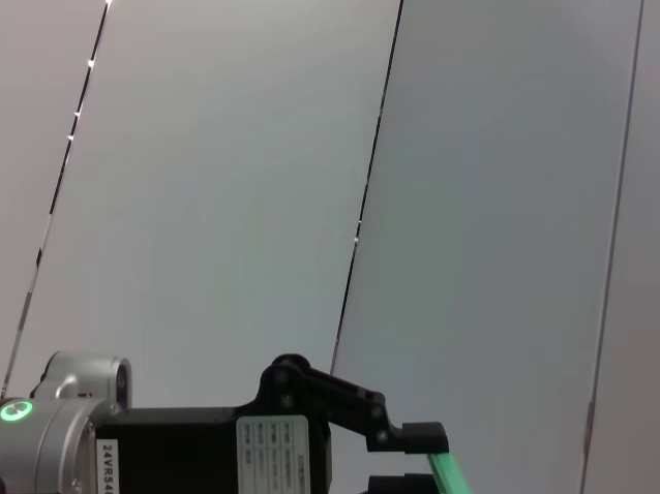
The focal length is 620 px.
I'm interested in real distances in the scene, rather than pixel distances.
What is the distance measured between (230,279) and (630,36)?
0.538 meters

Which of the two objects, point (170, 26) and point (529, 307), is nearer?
point (529, 307)

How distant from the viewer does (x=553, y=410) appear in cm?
59.9

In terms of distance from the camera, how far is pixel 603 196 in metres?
0.614

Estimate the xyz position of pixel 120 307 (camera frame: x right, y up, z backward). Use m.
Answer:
(-0.251, -0.073, -0.758)

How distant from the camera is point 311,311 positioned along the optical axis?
879 mm

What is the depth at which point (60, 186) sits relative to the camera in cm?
73.0

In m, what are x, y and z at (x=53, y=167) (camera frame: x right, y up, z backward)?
(-0.315, 0.090, -0.725)

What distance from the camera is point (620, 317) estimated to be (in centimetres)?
57.0

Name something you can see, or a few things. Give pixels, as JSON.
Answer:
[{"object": "green stick", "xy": [451, 479]}]

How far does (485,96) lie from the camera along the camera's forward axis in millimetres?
781

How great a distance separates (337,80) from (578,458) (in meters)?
0.593

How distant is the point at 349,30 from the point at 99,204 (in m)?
0.438

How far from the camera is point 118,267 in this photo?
0.757 metres

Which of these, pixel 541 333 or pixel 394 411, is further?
pixel 394 411

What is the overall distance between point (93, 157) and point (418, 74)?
45.7 centimetres

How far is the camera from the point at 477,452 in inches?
25.95
